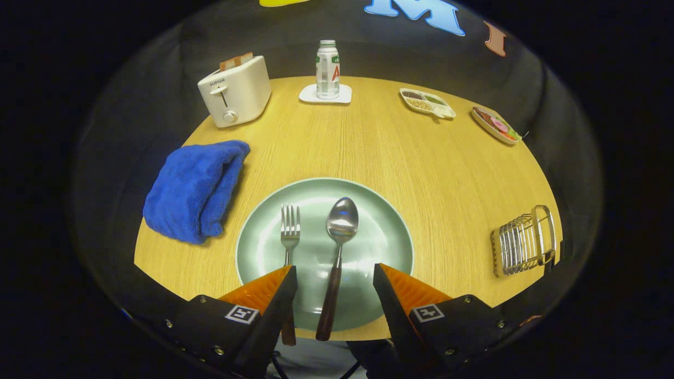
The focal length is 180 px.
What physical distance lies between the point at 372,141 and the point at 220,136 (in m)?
0.311

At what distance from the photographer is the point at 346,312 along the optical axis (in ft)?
0.474

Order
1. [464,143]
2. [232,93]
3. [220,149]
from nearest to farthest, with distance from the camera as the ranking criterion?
1. [220,149]
2. [232,93]
3. [464,143]

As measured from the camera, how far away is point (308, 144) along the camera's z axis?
0.297 meters

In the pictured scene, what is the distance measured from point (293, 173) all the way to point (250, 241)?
0.414 feet

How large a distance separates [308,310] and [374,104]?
1.576 ft

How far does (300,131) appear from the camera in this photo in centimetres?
31.6

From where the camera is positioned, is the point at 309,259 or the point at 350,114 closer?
the point at 309,259

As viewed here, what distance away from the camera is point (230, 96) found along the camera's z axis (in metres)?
0.252

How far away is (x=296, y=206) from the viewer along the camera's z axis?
21.7cm

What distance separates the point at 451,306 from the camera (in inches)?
2.34

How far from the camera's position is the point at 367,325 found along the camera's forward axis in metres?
0.137

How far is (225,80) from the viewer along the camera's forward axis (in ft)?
0.716

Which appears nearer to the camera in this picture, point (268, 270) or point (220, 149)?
point (268, 270)

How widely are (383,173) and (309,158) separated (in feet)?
0.382

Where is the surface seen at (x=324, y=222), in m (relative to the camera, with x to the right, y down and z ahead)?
(-0.014, 0.044, 0.209)

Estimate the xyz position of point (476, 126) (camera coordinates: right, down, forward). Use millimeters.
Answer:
(421, -227, 392)

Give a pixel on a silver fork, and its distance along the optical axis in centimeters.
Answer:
(290, 228), 20.0 centimeters
